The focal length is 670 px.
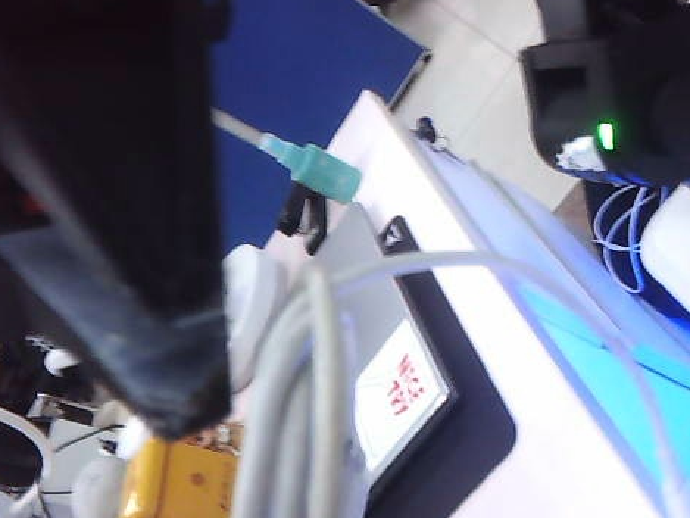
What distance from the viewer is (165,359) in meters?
0.097

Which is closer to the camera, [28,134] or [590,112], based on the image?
[28,134]

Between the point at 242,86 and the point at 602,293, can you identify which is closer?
the point at 602,293

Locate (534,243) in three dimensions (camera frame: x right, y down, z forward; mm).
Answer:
(205, -17, 715)

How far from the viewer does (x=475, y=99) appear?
6.790ft

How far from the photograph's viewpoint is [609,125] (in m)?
0.276

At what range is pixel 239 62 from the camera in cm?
225.0

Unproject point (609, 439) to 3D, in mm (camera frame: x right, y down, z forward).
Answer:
(149, 101, 365)

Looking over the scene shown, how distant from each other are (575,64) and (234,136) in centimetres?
212.3

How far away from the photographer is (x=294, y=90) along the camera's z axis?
7.575 feet

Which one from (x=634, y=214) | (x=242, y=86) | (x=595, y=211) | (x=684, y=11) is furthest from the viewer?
(x=242, y=86)

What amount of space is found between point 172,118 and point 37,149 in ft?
0.061

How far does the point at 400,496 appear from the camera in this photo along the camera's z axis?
0.490 metres

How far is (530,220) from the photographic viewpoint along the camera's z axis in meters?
0.816

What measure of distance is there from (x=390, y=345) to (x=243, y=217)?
1963mm

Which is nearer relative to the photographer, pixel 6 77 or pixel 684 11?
pixel 6 77

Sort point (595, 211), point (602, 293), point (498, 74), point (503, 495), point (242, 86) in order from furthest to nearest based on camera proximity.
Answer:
point (242, 86)
point (498, 74)
point (595, 211)
point (602, 293)
point (503, 495)

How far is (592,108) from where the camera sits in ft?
0.933

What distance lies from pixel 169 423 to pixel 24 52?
0.200ft

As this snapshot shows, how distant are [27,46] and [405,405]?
42.6cm

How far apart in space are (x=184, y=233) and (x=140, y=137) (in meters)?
0.019

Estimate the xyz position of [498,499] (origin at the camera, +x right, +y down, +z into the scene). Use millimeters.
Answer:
(97, 153, 414)

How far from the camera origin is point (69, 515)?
74.2 centimetres
